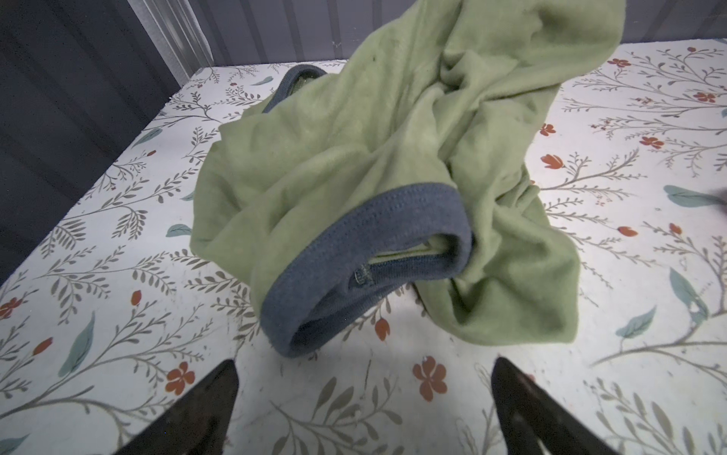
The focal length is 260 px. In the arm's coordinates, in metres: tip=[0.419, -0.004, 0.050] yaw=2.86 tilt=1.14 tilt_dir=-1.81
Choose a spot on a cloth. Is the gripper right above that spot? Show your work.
Cloth: pixel (362, 190)
Going straight down, the gripper lands at: (368, 391)
Error right in the image: about 0.005 m, after correcting for the viewing angle (in raw pixels, the point is left of the landing spot)
Error up in the image: about 0.046 m
Image right, in the arm's axes = (cos(yaw), sin(yaw)) = (cos(2.86), sin(2.86)) = (-0.961, 0.278)
Image up, in the arm's axes = (-sin(yaw), cos(yaw)) = (-0.278, -0.961)
Move = error right * image right + error up * image up = 0.005 * (-0.961, 0.278) + 0.046 * (-0.278, -0.961) = (-0.018, -0.043) m
Target = tip + move = (0.419, -0.004) + (-0.018, -0.043) = (0.401, -0.047) m
Length of the move = sqrt((-0.018)^2 + (-0.043)^2) = 0.047 m
Lined up (within 0.02 m)? 0.047 >= 0.02, so no
